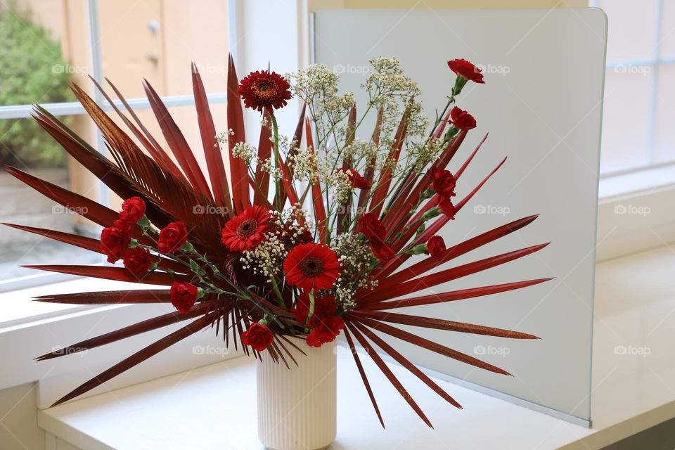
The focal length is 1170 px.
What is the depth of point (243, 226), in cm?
160.4
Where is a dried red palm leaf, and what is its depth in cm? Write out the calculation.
Pixel: (451, 295)
Endpoints: (358, 309), (551, 278)
Span in the image = √((551 - 358)² + (309 - 278)²) = 195 px
True span ≈ 28.8 cm
Depth = focal length · true span / span in the image = 1170 · 28.8 / 195 = 172.8 cm
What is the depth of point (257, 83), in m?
1.629
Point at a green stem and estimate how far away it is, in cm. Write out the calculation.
Pixel: (277, 158)
Endpoints: (272, 112), (279, 210)
Span in the image = √((279 - 272)² + (210 - 112)²) = 98 px
True span ≈ 13.8 cm
Depth = focal length · true span / span in the image = 1170 · 13.8 / 98 = 164.8 cm
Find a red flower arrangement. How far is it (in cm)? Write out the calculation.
Pixel: (276, 227)
Endpoints: (19, 227), (534, 219)
Span in the image = √((534 - 19)² + (227 - 219)²) = 515 px
True span ≈ 74.4 cm
Depth = focal length · true span / span in the image = 1170 · 74.4 / 515 = 169.0 cm
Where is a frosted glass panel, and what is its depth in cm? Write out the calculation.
Pixel: (524, 186)
Endpoints: (468, 12), (564, 417)
Span in the image = √((564 - 468)² + (417 - 12)²) = 416 px
True span ≈ 69.3 cm
Depth = focal length · true span / span in the image = 1170 · 69.3 / 416 = 194.9 cm
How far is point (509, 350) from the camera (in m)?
2.011
